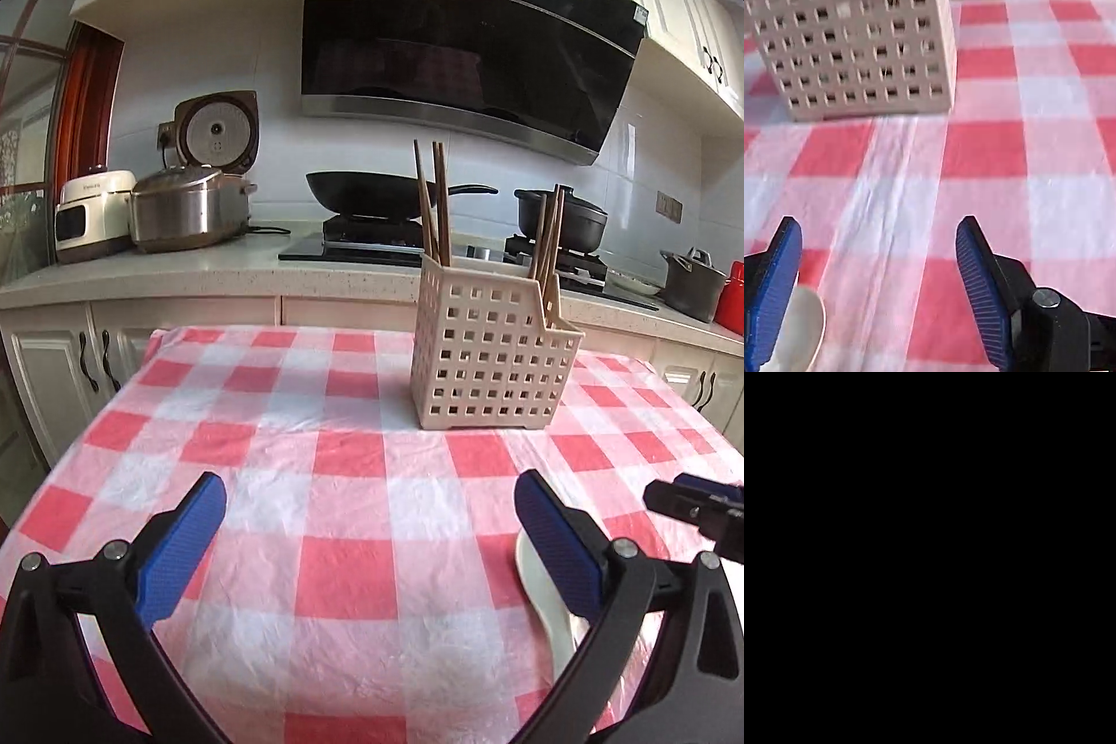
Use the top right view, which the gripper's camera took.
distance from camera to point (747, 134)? 0.309 meters
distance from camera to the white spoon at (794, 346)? 0.161 meters
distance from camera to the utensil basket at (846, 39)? 0.238 meters
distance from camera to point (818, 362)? 0.166 meters
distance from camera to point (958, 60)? 0.338 meters
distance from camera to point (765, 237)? 0.225 meters
